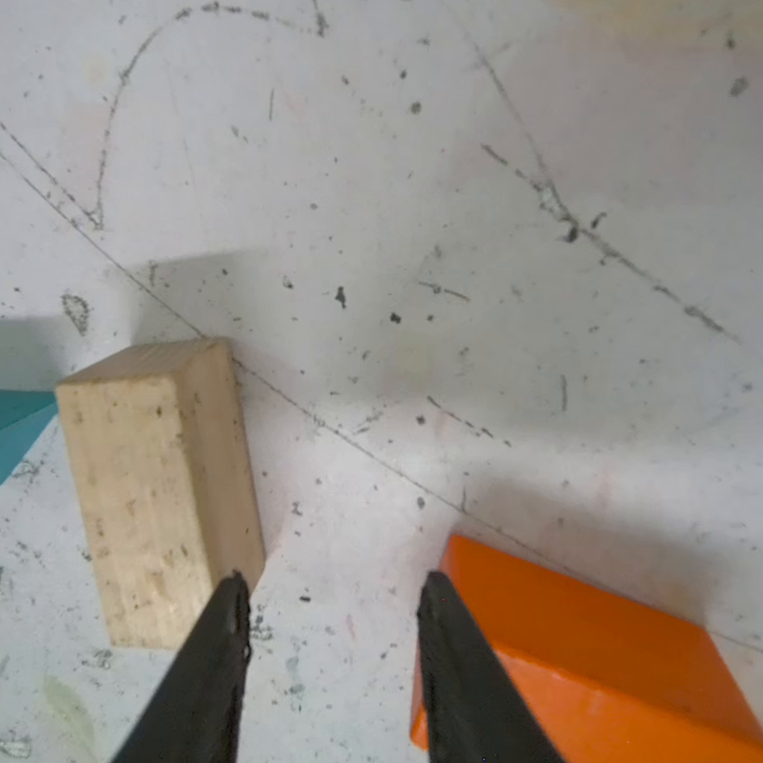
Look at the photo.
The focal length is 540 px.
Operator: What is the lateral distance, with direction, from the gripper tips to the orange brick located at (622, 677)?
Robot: Right by 6 cm
